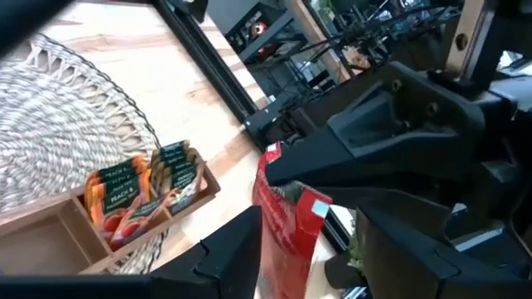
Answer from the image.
Input: Shift needed to aim at the wooden divided tray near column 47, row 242, excluding any forward motion (centimeters)? Positive means right and down.
Output: -23.2, 10.4
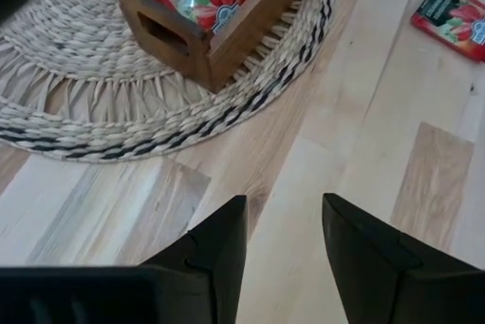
Input: Shift needed to aim at the red tea sachet near column 464, row 24, excluding any forward motion (centimeters)? Count right and down as positive.
Output: 17.5, -7.3
